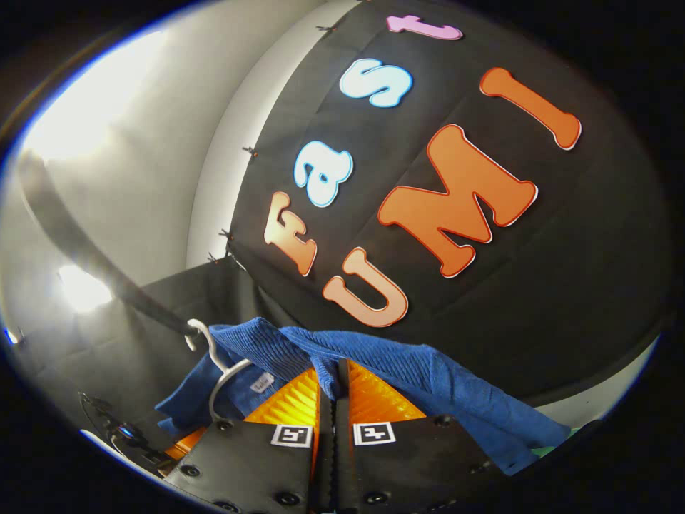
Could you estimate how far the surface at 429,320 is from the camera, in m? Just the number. 0.705
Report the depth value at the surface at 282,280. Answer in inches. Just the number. 39.2
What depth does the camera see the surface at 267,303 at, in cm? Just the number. 106.5
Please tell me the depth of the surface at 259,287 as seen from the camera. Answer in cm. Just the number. 110.4
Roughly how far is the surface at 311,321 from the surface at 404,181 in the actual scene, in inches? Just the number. 30.2
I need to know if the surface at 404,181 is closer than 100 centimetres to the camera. Yes
